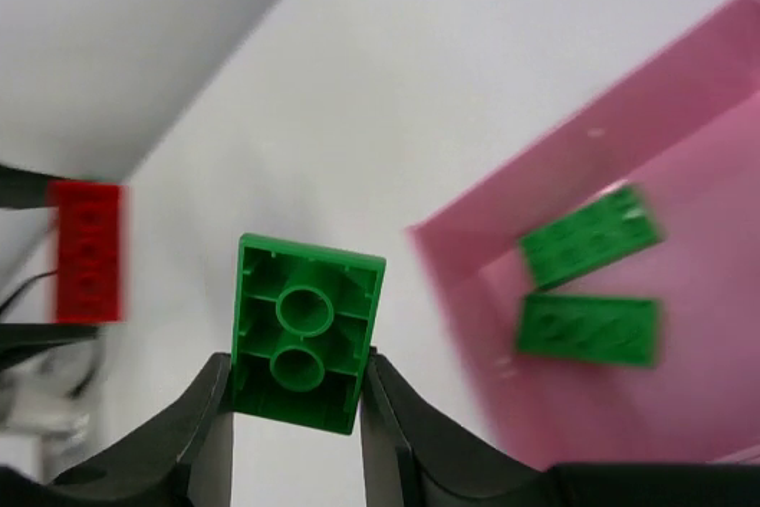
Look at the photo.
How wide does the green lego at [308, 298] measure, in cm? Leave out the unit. 3.2
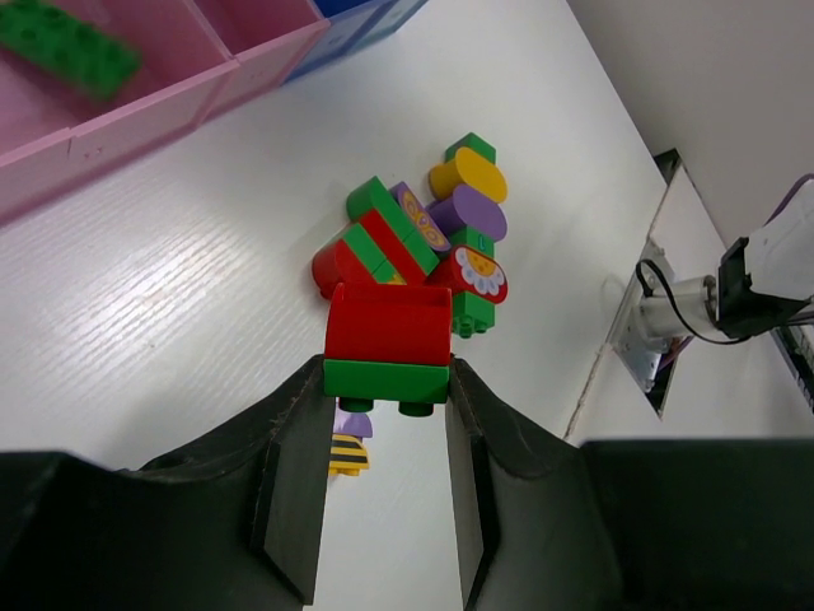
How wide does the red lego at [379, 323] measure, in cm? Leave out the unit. 3.2
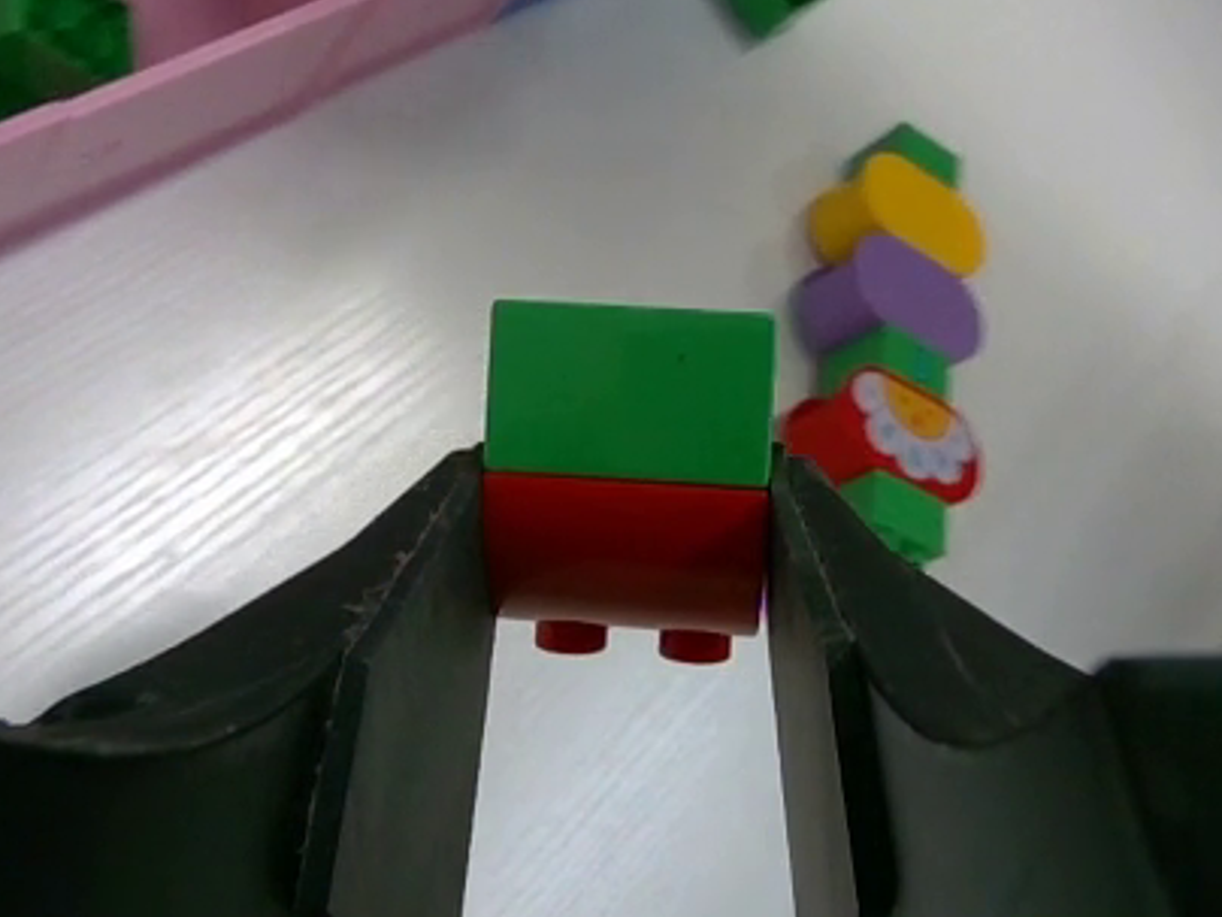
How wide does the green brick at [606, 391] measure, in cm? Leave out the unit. 1.9
